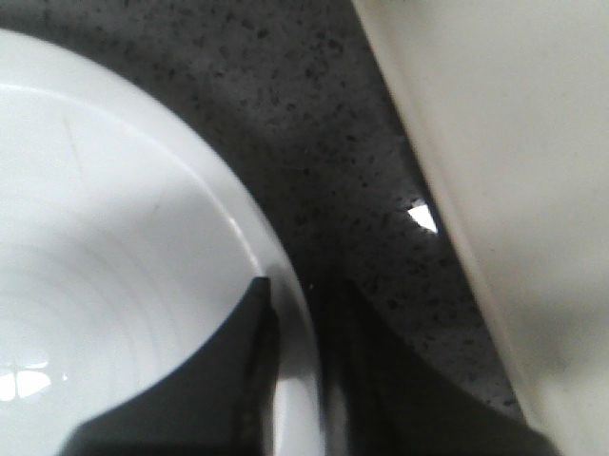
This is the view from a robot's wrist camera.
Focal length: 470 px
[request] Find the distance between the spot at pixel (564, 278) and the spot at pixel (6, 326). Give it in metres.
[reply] Approximately 0.15 metres.
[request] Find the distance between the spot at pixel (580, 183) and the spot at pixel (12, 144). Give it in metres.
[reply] Approximately 0.14 metres.
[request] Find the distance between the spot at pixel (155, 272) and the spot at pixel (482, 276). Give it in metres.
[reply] Approximately 0.08 metres.
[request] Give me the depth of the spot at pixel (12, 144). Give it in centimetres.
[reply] Somewhere near 12 centimetres.
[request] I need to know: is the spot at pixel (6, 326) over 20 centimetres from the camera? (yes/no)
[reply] No
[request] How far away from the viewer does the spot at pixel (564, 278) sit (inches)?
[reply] The depth is 4 inches.
